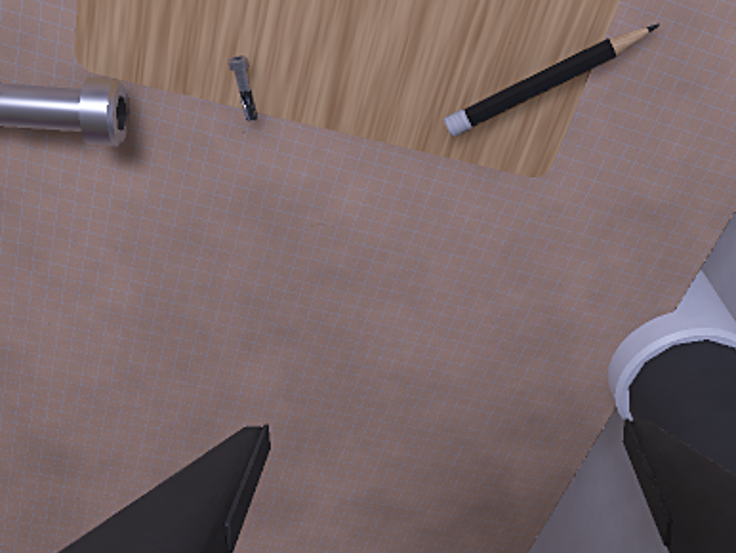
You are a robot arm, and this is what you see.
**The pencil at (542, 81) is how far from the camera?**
About 367 millimetres from the camera.

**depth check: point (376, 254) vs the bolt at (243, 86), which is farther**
point (376, 254)

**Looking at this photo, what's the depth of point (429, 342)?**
It's 470 millimetres away.

